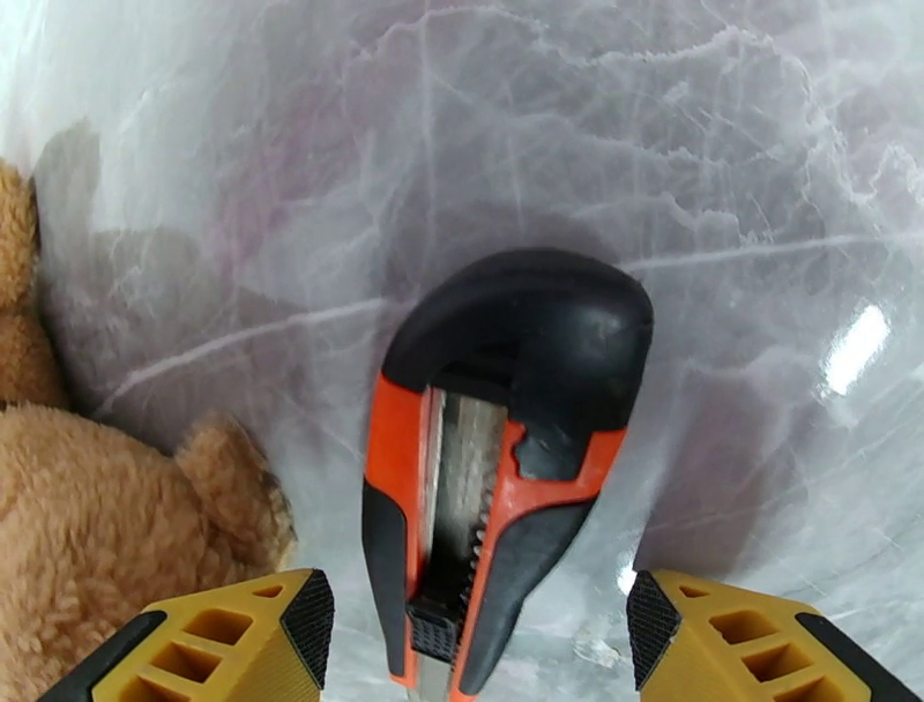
**Question:** I want to know the distance between the gripper fingertips and the knife located at <508, 439>. Answer in mm.
**Answer:** Approximately 41 mm.

